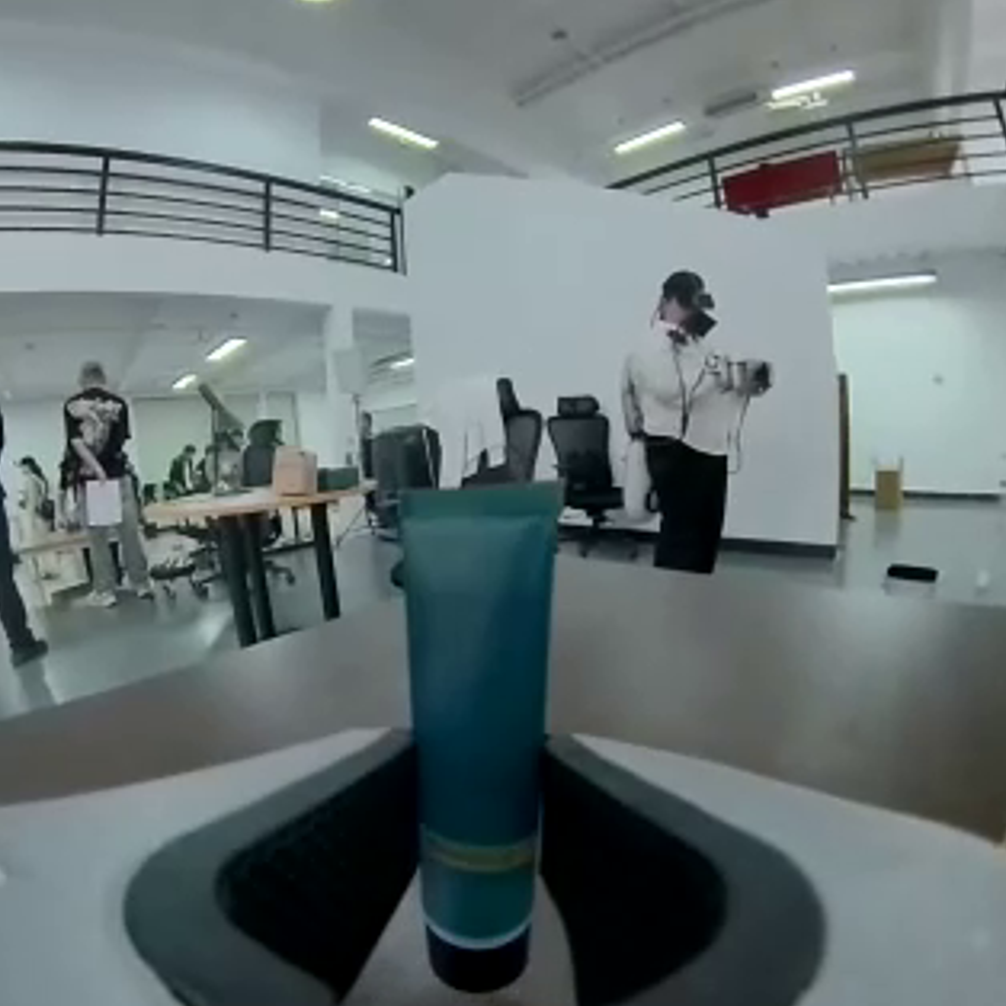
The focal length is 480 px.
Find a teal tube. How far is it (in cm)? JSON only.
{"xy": [475, 664], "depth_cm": 9.1}
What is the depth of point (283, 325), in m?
4.76
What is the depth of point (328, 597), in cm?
205.6
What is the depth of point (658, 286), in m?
3.18
